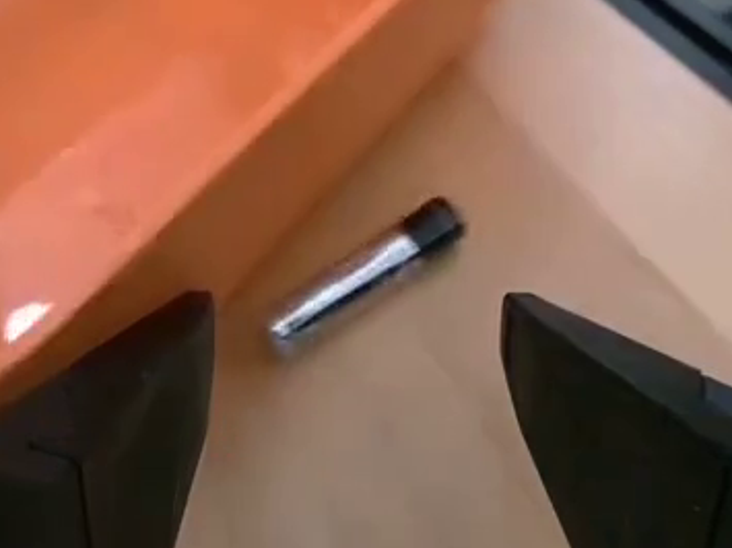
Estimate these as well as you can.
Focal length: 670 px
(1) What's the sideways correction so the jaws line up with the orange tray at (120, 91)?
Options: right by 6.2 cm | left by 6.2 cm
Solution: left by 6.2 cm
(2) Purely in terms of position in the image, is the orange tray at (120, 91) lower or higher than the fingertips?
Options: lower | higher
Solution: higher
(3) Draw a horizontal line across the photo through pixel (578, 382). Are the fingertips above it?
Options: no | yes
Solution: yes
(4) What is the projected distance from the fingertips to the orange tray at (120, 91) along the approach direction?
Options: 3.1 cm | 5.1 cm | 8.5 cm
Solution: 8.5 cm
